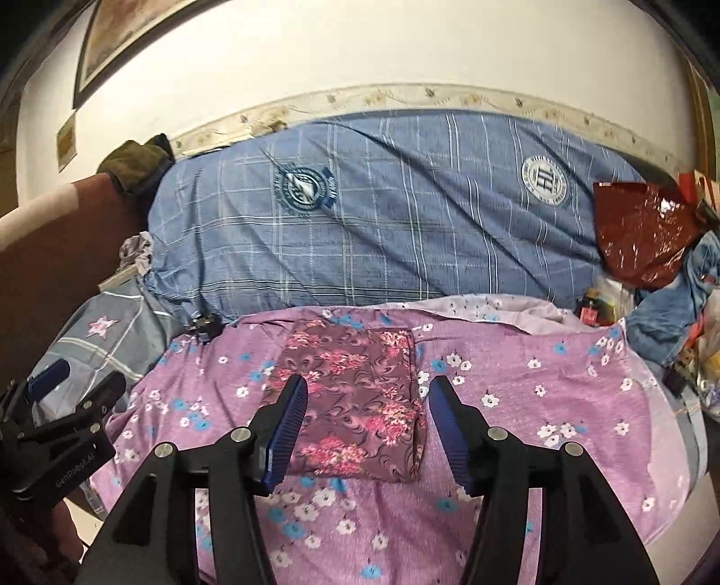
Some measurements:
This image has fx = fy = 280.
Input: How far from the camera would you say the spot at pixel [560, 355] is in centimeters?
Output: The distance between the camera and the spot at pixel [560, 355] comes out to 37.9 cm.
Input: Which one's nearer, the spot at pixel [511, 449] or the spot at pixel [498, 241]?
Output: Comparing how far the spot at pixel [511, 449] and the spot at pixel [498, 241] are from the camera, the nearer is the spot at pixel [511, 449].
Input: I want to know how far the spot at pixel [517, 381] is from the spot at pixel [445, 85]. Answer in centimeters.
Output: The vector from the spot at pixel [517, 381] to the spot at pixel [445, 85] has a length of 82.1 cm.
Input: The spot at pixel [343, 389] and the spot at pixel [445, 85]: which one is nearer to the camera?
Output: For the spot at pixel [343, 389] versus the spot at pixel [445, 85], closer to the camera is the spot at pixel [343, 389].
